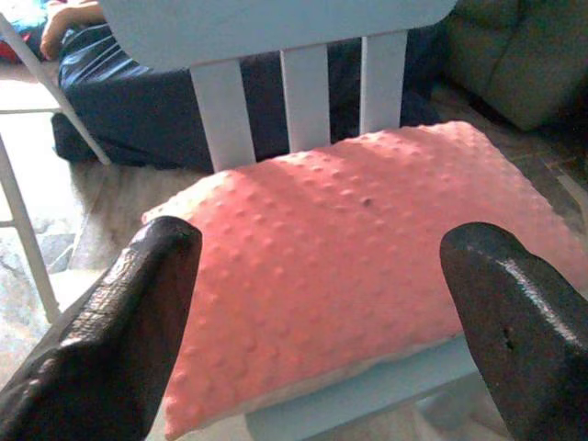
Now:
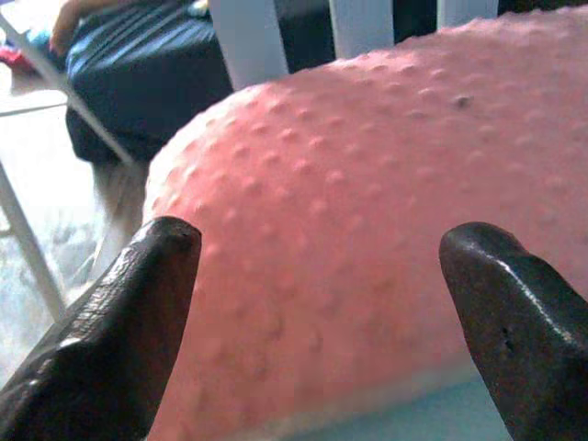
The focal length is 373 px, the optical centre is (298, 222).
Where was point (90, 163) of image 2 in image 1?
[68, 162]
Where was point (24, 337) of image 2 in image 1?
[5, 317]
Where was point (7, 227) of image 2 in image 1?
[10, 218]
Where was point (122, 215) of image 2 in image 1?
[100, 211]
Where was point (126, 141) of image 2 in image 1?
[107, 145]
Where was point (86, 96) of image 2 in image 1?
[78, 106]
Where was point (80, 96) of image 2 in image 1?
[70, 104]
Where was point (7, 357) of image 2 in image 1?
out of view
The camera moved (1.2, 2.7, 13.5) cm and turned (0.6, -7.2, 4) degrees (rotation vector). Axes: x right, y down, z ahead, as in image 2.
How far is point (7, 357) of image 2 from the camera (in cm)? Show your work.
In image 1: out of view, so can't triangulate
Estimated depth ~ 57.2 cm
